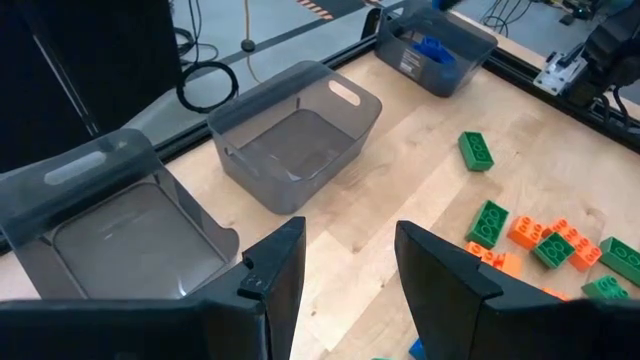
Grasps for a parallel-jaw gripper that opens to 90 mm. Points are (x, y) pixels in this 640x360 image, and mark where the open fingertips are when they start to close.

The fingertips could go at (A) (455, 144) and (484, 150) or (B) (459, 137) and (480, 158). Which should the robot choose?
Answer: A

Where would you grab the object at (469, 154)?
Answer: [[454, 164], [497, 162]]

